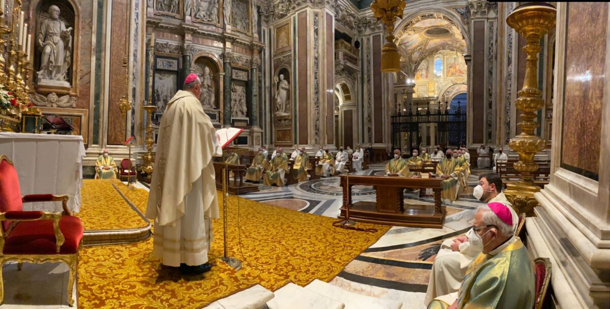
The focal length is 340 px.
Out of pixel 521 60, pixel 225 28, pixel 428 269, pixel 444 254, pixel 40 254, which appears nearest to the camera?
pixel 40 254

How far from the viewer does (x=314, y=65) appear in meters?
14.9

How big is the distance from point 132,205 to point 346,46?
51.8ft

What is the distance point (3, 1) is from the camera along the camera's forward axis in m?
4.68

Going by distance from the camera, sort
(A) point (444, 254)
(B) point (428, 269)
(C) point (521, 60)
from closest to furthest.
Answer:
(A) point (444, 254), (B) point (428, 269), (C) point (521, 60)

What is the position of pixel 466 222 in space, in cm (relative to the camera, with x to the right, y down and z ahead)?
(272, 114, 579)

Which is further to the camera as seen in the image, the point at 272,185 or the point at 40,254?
the point at 272,185

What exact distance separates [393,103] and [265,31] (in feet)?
36.7

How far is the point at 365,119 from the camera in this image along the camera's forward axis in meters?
20.2

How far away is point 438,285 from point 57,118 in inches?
365

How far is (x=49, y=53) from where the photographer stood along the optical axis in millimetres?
8930

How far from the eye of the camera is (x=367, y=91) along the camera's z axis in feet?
65.7

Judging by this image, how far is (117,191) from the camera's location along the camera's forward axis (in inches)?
258

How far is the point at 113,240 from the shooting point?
361 centimetres

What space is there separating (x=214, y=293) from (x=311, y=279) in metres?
1.14

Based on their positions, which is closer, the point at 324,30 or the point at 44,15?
the point at 44,15

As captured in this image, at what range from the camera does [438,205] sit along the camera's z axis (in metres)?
5.63

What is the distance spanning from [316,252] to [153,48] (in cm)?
1188

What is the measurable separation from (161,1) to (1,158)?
12911 millimetres

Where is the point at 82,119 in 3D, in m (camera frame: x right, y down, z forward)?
(-6.02, -0.95, 9.32)

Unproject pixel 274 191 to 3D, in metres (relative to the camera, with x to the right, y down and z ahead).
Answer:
(-0.84, 1.03, 9.55)

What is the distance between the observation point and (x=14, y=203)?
2.59 metres

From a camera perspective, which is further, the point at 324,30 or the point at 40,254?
the point at 324,30
